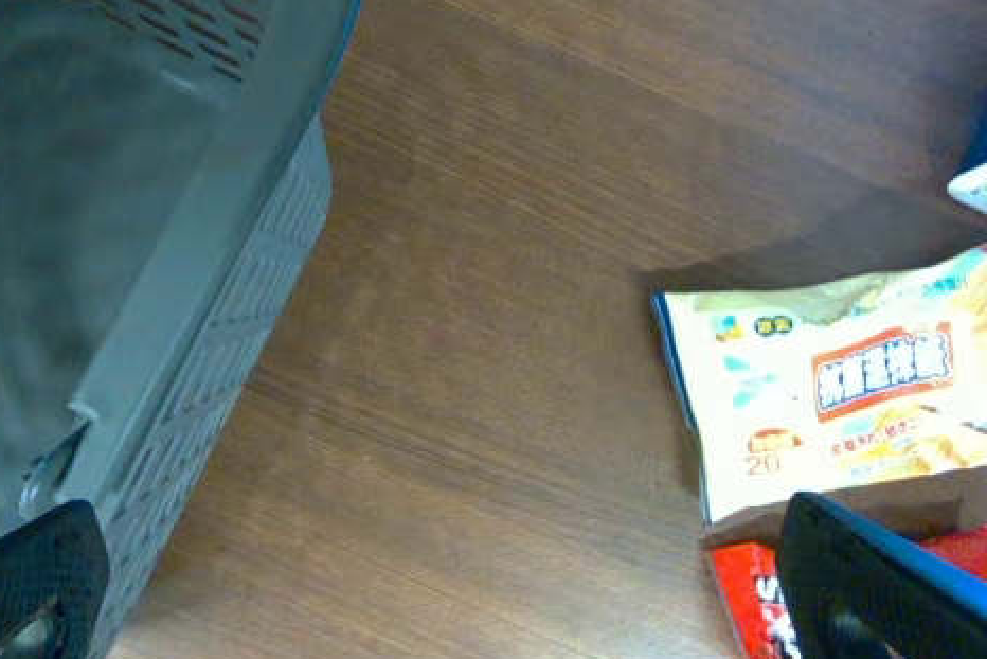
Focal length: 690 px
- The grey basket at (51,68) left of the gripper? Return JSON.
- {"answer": true}
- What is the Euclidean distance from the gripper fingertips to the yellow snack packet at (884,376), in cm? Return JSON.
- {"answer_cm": 38}
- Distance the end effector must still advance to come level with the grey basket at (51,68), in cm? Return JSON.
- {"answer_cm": 35}
